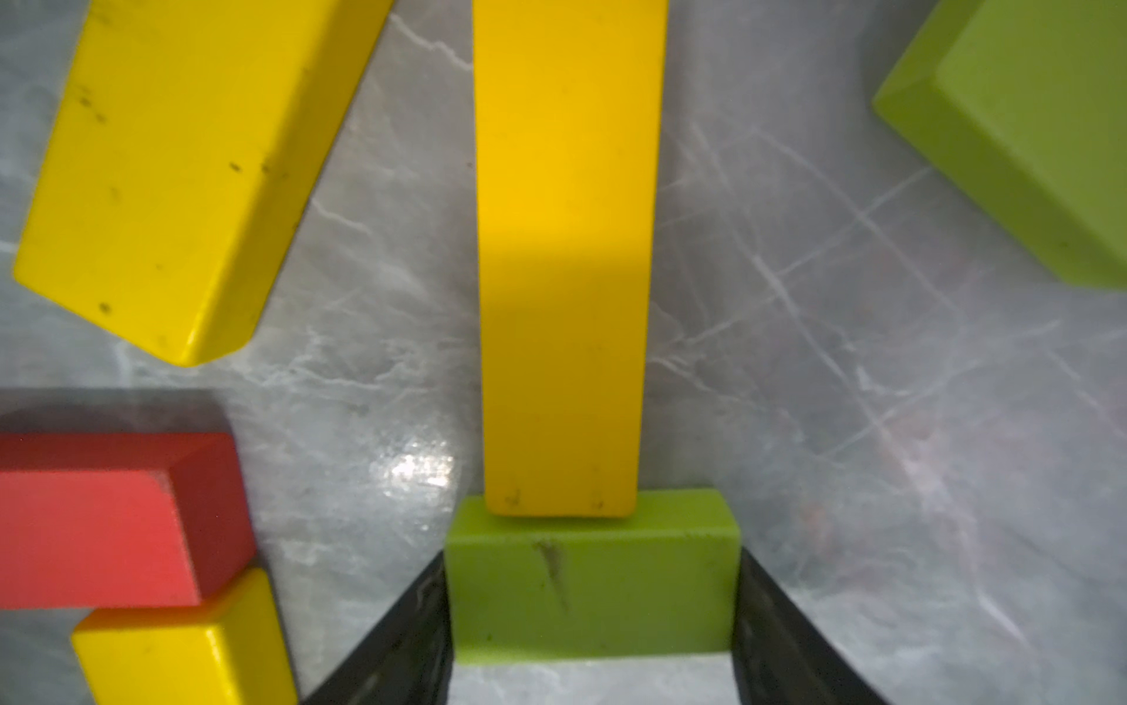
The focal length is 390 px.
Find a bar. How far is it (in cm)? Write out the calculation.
Pixel: (564, 244)
Edge pixels: (478, 259), (651, 259)
Size in pixels = 651 - 478 = 173 px
Actual size ≈ 2.7 cm
Depth = focal length * actual size / size in pixels = 390 * 2.7 / 173 = 6.1 cm
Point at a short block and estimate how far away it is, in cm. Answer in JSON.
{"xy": [592, 586], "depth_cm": 7.6}
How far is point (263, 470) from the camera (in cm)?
8.5
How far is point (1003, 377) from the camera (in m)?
0.087
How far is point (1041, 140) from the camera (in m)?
0.064
